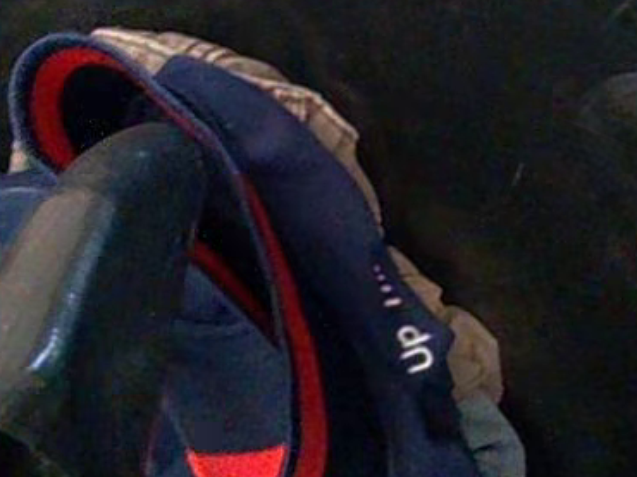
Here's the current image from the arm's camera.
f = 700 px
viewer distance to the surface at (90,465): 6.3 cm
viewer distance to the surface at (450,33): 13.8 cm
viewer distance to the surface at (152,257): 7.4 cm
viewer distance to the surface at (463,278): 20.3 cm
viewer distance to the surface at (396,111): 17.6 cm
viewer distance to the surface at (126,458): 6.7 cm
